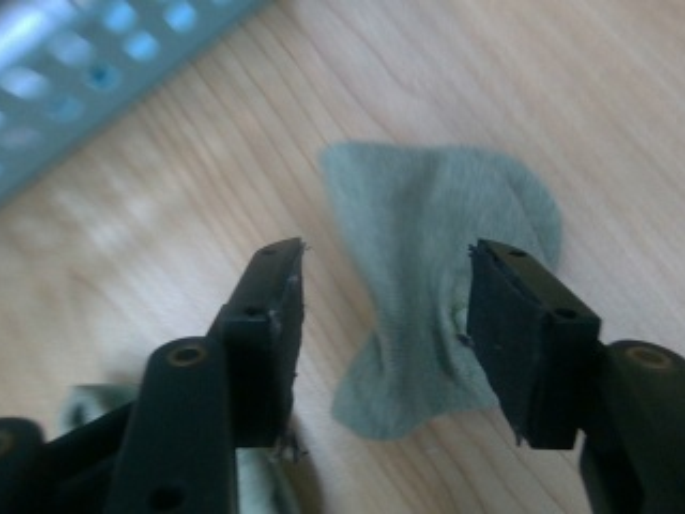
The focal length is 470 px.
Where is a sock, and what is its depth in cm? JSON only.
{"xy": [424, 204], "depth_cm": 14.3}
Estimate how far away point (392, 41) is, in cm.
16.2
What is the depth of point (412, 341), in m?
0.135
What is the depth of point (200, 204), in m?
0.156
